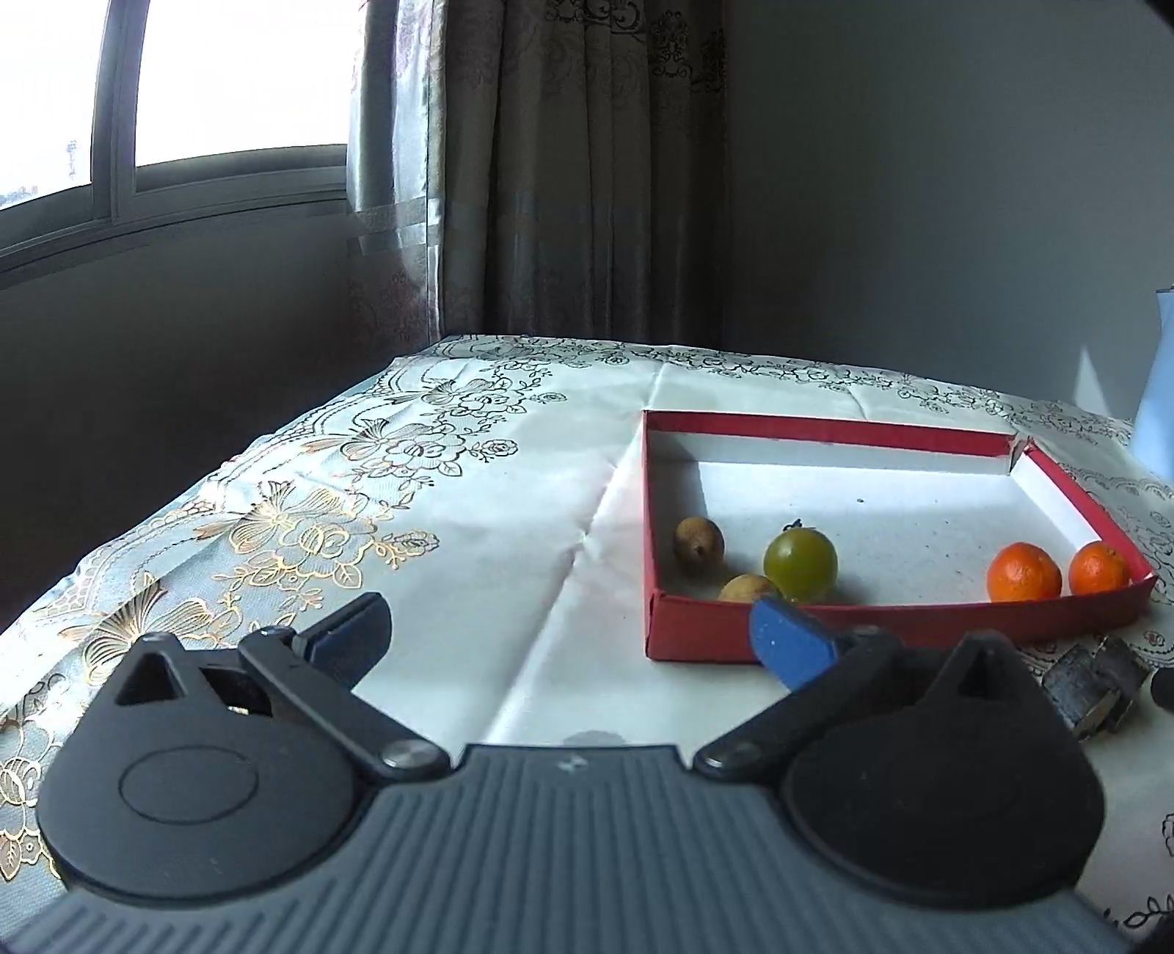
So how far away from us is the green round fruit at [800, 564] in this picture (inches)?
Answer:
8.6
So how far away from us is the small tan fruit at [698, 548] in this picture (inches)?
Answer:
9.5
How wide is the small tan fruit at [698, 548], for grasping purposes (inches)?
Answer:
0.9
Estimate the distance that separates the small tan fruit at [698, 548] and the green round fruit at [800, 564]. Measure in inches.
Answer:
1.9
